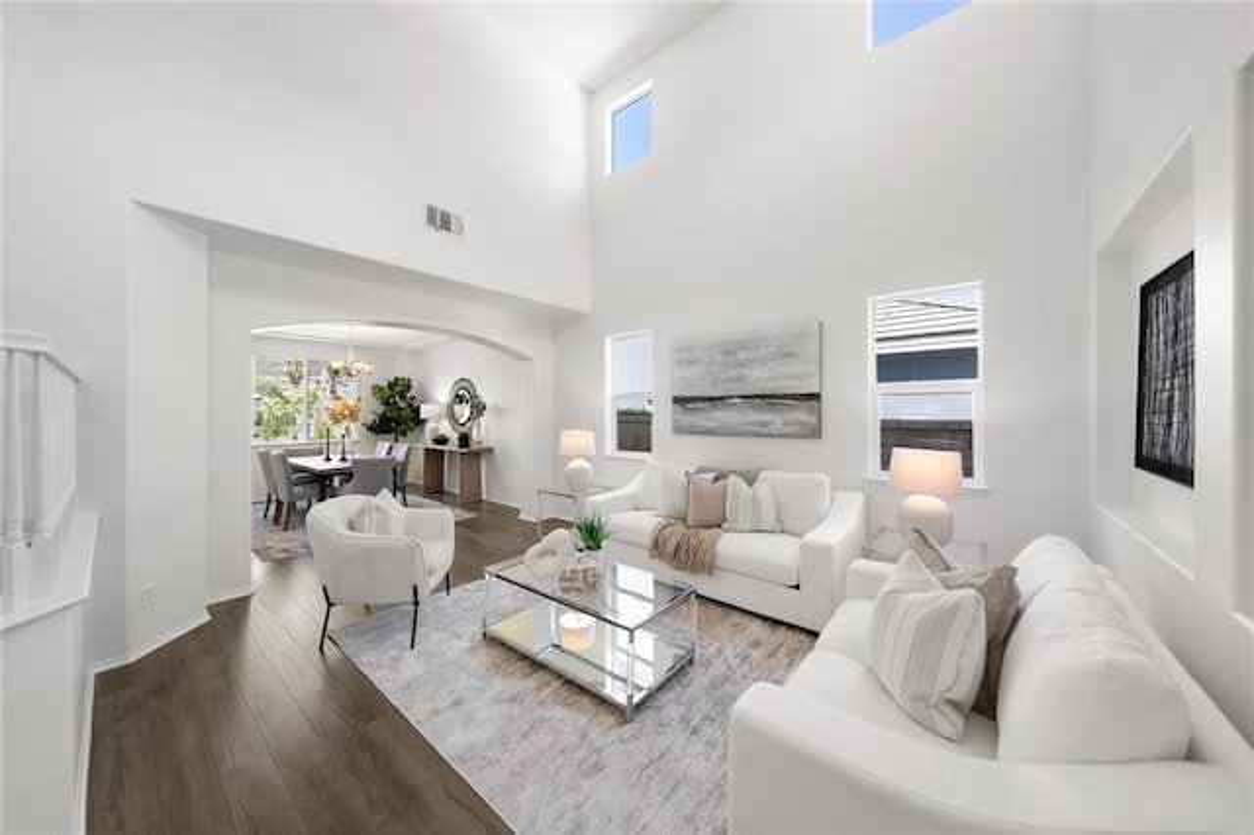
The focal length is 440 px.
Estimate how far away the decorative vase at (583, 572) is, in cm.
234.8
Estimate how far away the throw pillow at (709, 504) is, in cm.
337.5
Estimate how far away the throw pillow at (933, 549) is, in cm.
173.8
